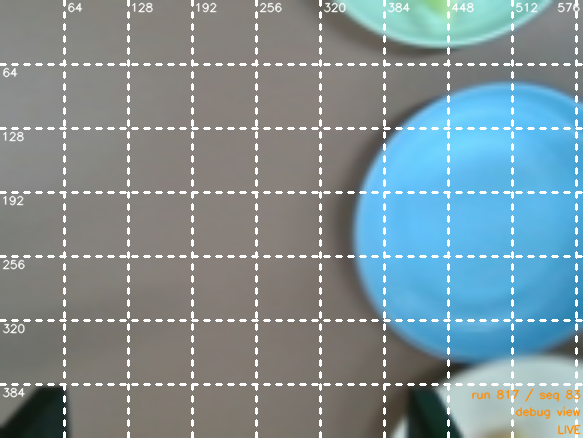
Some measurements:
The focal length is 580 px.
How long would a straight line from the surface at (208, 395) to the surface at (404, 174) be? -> 22.4 centimeters
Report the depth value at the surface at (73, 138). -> 39.5 centimeters
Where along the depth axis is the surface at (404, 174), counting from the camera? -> 40.0 centimeters
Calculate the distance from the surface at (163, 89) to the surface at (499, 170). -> 24.0 centimeters
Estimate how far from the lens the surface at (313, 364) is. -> 44.5 centimeters
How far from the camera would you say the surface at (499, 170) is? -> 40.7 centimeters
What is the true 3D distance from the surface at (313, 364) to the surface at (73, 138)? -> 24.3 centimeters
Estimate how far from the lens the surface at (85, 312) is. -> 42.5 centimeters
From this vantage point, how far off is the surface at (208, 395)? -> 44.6 centimeters
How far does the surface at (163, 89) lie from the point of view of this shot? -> 39.2 centimeters
